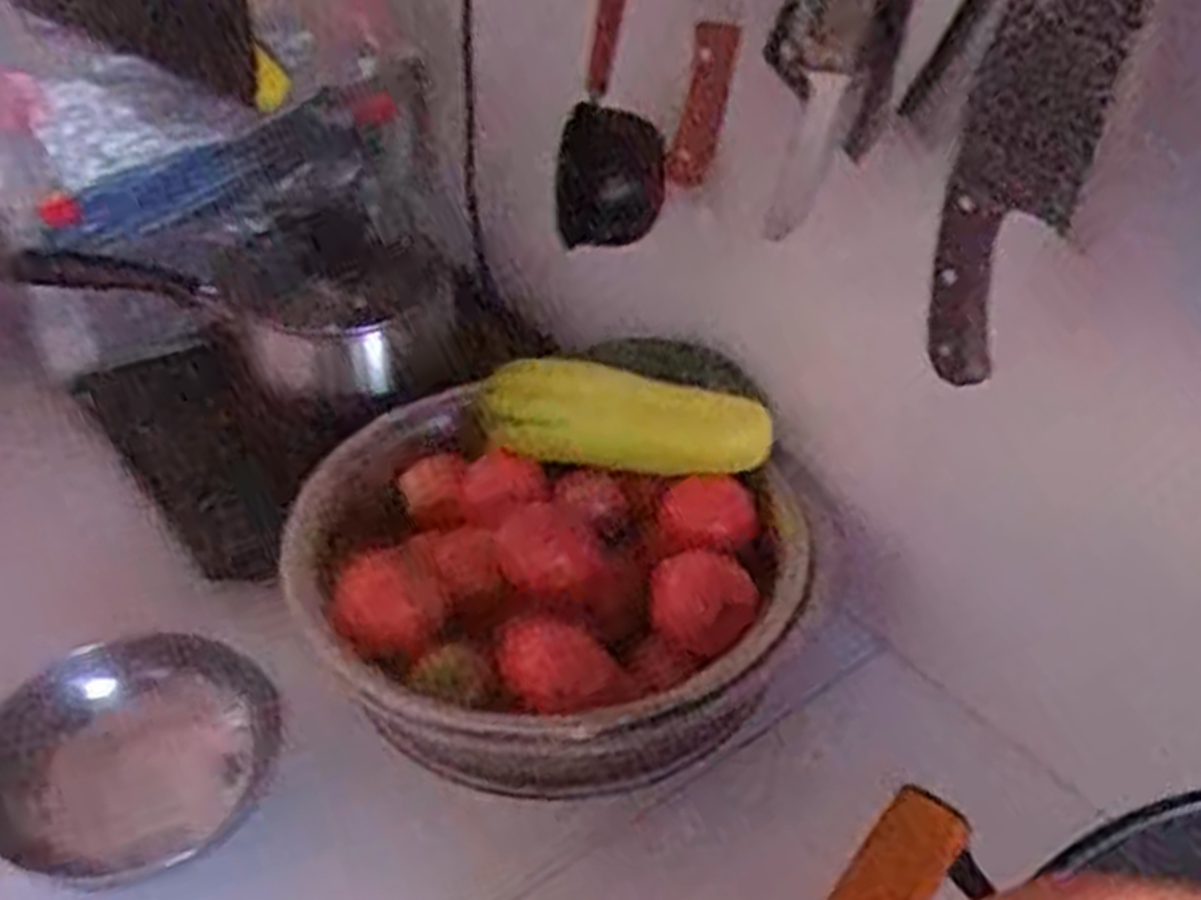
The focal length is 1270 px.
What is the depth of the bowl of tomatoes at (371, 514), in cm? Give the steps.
Endpoints: (280, 583), (823, 586)
Real span ≈ 36.0 cm
Apparent span = √((823 − 280)² + (586 − 583)²) = 543 px
Depth = focal length × real span ÷ apparent span = 1270 × 36.0 ÷ 543 = 84.2 cm
